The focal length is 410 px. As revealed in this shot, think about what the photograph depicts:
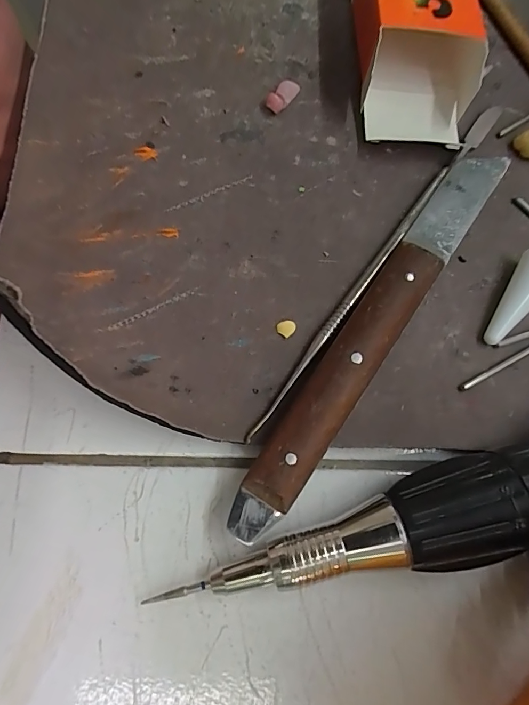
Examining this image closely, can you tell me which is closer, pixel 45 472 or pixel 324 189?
pixel 45 472

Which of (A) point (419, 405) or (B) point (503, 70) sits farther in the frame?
(B) point (503, 70)

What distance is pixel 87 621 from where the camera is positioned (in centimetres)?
11.3

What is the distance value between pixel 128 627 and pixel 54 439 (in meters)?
0.057

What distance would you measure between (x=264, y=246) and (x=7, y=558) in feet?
0.393

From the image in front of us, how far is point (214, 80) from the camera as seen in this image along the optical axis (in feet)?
0.499

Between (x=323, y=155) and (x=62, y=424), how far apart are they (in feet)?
0.413

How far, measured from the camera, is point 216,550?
119 millimetres

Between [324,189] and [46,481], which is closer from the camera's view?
[46,481]

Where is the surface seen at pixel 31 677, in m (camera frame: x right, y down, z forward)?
(-0.062, 0.086, 0.109)

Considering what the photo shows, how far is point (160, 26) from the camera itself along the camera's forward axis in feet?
0.520

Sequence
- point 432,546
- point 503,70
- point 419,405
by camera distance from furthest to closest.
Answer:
1. point 503,70
2. point 419,405
3. point 432,546

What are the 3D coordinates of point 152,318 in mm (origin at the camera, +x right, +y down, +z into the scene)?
(-35, -11, 130)

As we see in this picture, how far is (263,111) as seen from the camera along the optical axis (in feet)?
0.492

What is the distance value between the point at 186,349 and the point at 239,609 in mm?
76

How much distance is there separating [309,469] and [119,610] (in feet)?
0.216

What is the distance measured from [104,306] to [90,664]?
10.0 centimetres

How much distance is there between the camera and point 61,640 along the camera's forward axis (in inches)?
4.38

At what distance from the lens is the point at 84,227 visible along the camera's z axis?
13.5cm

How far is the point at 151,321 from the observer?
13.0 centimetres

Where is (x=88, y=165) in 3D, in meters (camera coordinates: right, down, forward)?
(-0.060, -0.064, 0.141)

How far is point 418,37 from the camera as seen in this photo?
135 mm

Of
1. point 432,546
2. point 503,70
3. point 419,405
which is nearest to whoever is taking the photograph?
point 432,546
